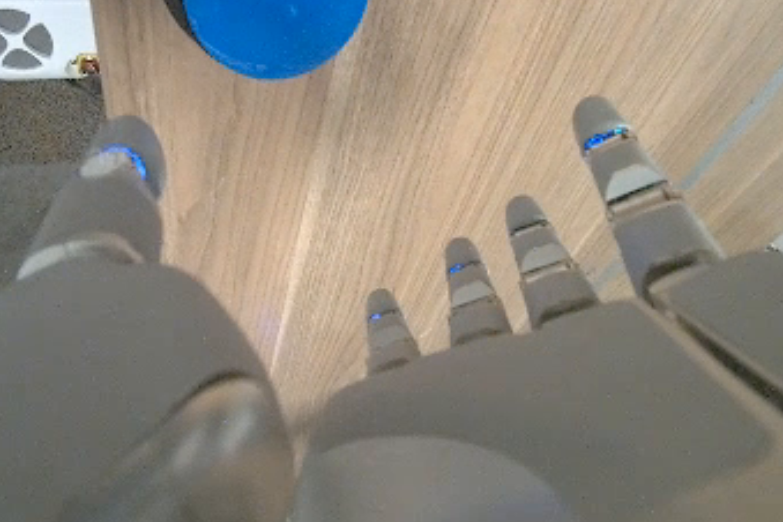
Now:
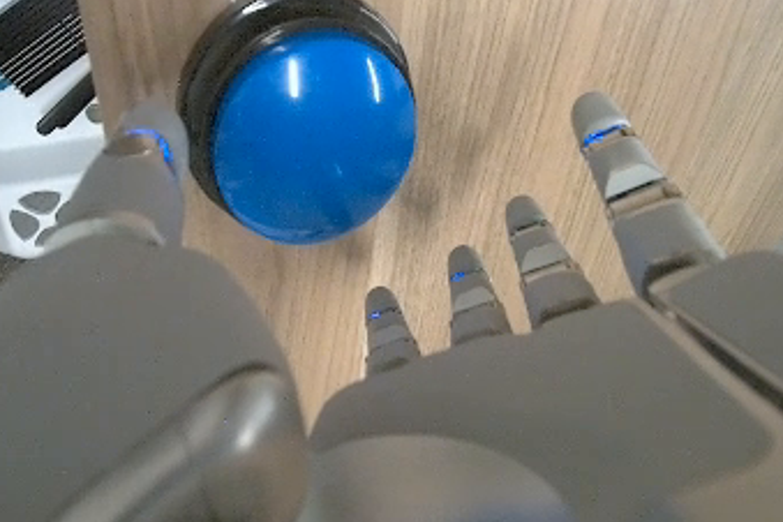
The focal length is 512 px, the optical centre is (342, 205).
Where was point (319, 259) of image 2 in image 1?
[275, 101]
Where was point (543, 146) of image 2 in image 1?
[494, 31]
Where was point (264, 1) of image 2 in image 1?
out of view
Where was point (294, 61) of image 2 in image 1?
out of view
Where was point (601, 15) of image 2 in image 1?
out of view
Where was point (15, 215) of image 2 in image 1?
out of view
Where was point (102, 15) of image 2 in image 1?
out of view
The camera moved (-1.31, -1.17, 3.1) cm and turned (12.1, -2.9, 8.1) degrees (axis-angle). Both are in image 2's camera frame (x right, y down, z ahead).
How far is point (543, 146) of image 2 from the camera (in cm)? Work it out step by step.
In image 1: (494, 31)
Lens distortion: small, but non-square pixels can throw off triangulation
Estimated depth ≈ 25.4 cm
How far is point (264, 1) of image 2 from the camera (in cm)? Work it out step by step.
In image 1: out of view, so can't triangulate
Estimated depth ≈ 16.4 cm
